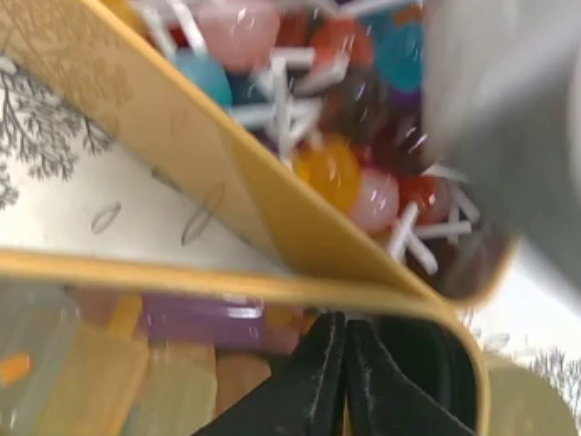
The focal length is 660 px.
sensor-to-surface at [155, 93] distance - 11.4 cm
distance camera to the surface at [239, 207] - 14.0 cm
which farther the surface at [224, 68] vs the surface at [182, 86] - The surface at [224, 68]
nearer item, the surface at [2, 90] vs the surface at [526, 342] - The surface at [2, 90]
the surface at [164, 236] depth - 14.9 cm
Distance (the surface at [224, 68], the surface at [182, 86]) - 2.6 cm
